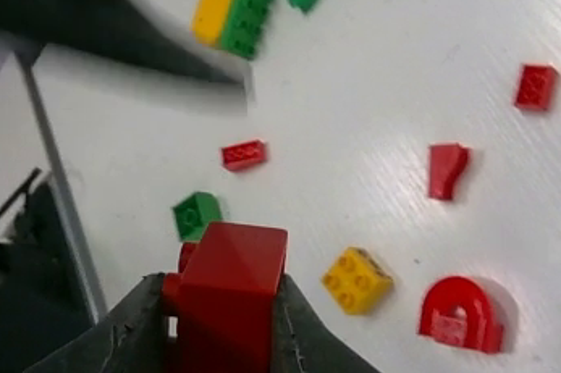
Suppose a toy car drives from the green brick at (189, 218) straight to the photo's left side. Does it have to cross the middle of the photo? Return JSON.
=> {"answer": "no"}
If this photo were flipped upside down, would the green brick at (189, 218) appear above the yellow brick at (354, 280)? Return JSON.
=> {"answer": "no"}
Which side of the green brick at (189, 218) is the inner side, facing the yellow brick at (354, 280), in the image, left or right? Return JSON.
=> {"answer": "right"}
